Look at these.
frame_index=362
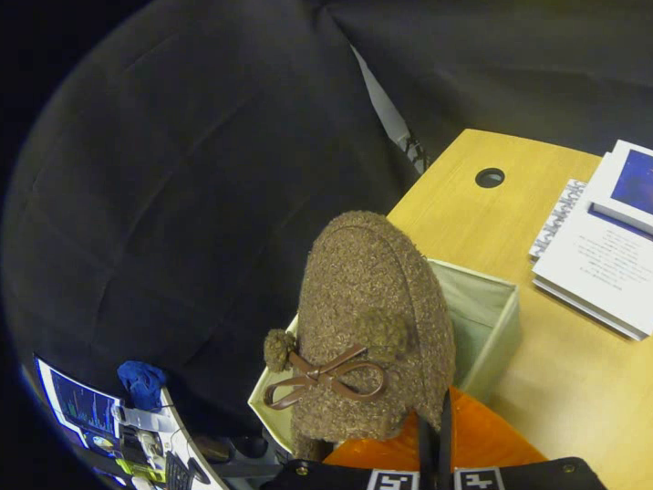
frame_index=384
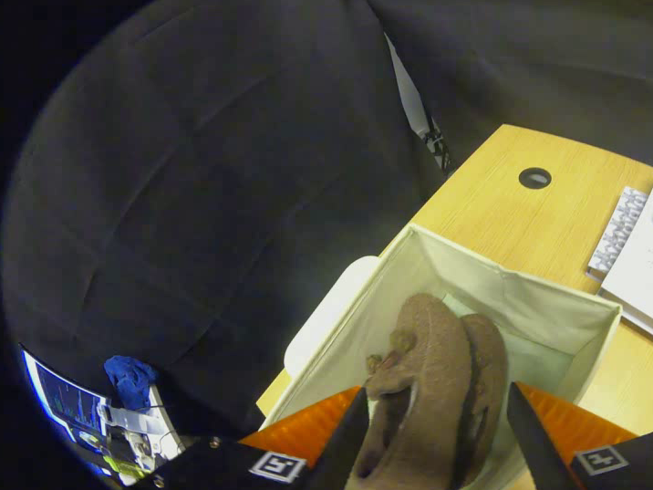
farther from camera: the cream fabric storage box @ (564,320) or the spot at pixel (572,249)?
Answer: The spot at pixel (572,249).
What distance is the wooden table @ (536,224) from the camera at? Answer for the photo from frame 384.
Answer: 37.1cm.
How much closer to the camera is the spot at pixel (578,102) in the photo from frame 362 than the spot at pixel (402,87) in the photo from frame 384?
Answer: 47.8cm.
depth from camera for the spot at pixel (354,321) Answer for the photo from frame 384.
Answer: 25.6cm.
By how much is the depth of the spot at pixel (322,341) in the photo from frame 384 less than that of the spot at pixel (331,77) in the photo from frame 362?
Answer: 53.4cm.
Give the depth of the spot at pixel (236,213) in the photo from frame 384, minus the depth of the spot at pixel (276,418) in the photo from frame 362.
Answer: 44.9cm.
